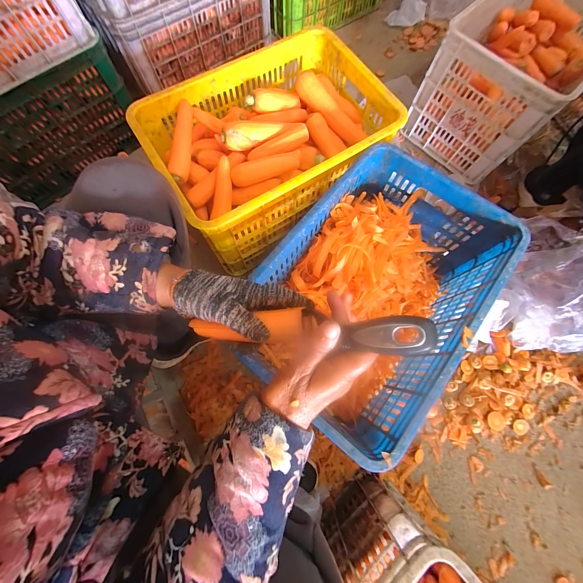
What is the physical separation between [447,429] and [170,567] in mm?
643

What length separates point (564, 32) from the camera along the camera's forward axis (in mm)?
686

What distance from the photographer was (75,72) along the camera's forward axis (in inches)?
23.77

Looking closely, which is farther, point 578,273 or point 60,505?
point 578,273

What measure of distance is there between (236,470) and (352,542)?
412mm

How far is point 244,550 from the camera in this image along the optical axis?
0.190 m

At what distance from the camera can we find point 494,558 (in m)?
0.515

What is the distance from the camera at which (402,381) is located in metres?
0.470

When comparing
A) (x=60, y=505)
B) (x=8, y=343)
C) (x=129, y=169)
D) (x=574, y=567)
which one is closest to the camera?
(x=60, y=505)

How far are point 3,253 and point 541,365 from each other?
3.294 ft

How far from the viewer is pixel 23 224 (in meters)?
0.261

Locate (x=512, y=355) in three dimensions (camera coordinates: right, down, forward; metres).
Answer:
(0.557, 0.161, 0.624)

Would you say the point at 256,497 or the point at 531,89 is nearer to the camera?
the point at 256,497

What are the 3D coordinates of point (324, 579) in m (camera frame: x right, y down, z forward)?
(0.034, 0.297, 0.255)

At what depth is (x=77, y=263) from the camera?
0.873ft

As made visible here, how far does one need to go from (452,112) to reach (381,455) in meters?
0.868

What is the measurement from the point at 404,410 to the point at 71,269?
493mm

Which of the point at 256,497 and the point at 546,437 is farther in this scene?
the point at 546,437

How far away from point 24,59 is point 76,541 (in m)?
0.868

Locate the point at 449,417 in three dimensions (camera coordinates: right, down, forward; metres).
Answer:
(0.389, 0.312, 0.611)

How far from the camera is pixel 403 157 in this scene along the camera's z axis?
0.495 meters

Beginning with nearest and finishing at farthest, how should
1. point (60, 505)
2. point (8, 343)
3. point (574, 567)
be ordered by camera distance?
point (60, 505) → point (8, 343) → point (574, 567)

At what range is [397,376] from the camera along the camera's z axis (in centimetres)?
50.2
